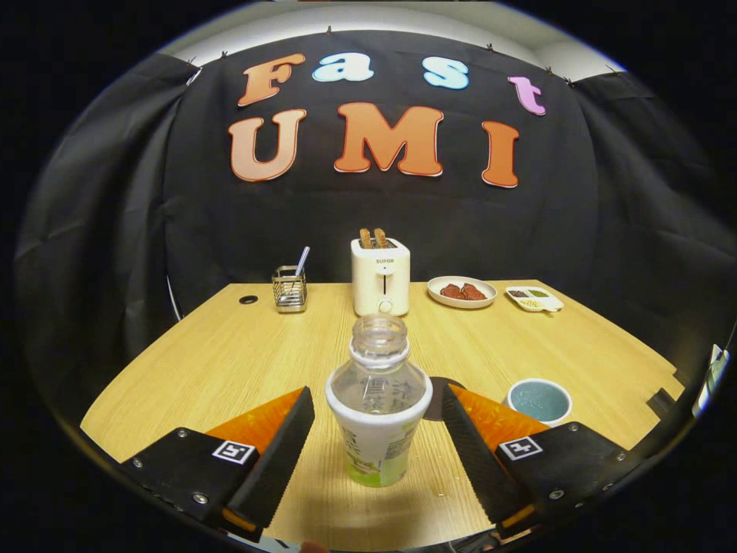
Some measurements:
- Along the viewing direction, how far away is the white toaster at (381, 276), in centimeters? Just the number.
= 49.5
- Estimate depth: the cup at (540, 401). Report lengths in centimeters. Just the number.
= 19.1
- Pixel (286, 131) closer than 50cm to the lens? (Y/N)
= N
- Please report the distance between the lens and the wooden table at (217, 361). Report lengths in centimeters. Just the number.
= 35.2
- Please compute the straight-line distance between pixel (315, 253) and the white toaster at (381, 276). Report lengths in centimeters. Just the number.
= 34.0
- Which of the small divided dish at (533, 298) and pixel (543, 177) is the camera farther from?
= pixel (543, 177)
